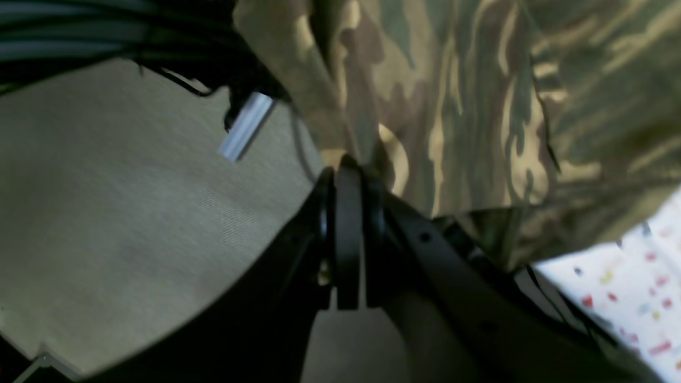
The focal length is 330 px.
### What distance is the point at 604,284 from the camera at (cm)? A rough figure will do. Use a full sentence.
From the viewpoint of this photo, the point at 604,284 is 28 cm away.

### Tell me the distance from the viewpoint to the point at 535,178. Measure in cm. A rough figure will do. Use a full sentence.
Seen from the camera, the point at 535,178 lies at a depth of 24 cm.

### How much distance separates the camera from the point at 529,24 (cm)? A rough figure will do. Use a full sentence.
The estimated depth of the point at 529,24 from the camera is 22 cm.

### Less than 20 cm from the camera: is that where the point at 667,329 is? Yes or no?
No.

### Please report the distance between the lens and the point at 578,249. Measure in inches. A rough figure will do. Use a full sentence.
The distance from the camera to the point at 578,249 is 11 in.

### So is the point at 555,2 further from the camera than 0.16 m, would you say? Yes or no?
Yes.

